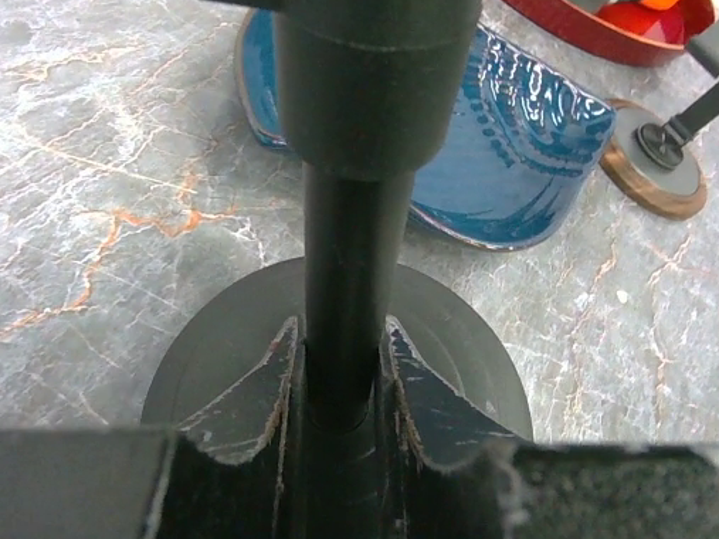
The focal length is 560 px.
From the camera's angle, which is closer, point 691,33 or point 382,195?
point 382,195

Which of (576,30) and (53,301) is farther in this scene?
(576,30)

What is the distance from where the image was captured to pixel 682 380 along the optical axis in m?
0.272

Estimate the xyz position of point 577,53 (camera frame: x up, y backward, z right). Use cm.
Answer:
(15.5, -39.5, 15.6)

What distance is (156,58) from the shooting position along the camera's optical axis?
0.235 m

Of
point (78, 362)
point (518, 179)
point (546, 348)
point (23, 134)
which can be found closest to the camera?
point (78, 362)

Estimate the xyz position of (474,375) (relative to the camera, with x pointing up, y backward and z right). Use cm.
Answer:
(-3.2, -16.9, 3.5)

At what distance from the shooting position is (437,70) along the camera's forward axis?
6.5 cm

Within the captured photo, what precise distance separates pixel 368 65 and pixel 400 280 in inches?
4.95

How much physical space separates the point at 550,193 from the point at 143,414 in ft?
0.647

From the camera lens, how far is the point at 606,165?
33.2 cm

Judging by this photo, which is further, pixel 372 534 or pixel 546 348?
pixel 546 348

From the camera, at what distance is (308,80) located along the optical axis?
66mm

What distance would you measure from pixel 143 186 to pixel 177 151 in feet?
0.074

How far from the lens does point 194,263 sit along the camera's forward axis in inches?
7.79

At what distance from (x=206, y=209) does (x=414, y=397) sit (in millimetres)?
143

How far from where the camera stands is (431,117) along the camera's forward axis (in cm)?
7.1

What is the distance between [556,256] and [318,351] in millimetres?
196

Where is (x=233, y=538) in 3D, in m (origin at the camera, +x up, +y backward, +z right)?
(-0.024, -0.049, -0.011)

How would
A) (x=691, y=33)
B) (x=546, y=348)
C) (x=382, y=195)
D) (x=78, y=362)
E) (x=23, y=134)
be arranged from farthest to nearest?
1. (x=691, y=33)
2. (x=546, y=348)
3. (x=23, y=134)
4. (x=78, y=362)
5. (x=382, y=195)

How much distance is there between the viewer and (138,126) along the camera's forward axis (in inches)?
8.47

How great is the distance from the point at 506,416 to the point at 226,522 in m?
0.132

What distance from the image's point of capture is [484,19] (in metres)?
0.365
